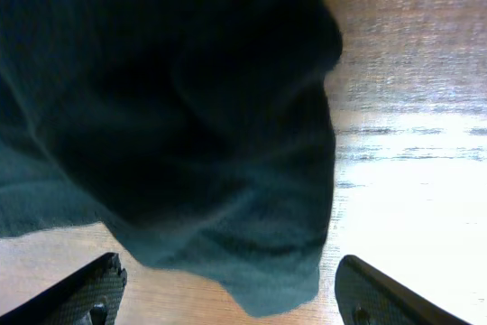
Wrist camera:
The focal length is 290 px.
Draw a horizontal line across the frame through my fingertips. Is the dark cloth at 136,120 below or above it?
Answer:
above
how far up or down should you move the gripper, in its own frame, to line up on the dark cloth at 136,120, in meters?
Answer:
up 0.048 m
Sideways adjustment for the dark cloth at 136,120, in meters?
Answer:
left 0.025 m
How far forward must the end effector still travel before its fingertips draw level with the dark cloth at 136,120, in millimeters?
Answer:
6 mm
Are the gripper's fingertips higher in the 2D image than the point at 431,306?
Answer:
yes
